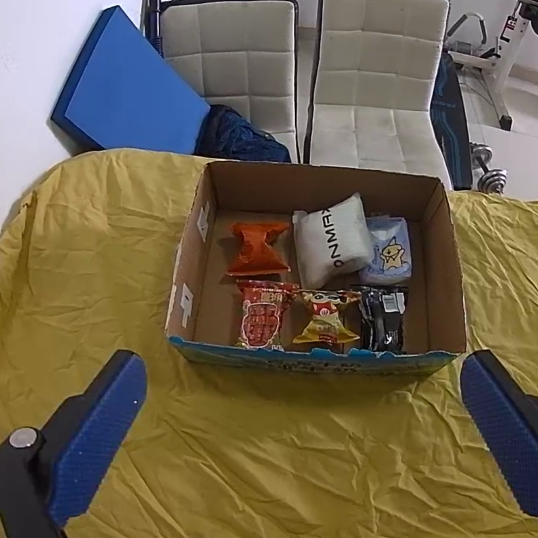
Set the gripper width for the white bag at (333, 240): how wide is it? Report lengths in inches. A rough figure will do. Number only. 4
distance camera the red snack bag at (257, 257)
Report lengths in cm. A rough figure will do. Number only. 50
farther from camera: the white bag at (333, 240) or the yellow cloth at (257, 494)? white bag
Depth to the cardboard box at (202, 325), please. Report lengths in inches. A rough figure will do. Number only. 19
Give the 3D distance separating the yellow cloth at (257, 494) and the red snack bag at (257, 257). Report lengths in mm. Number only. 283
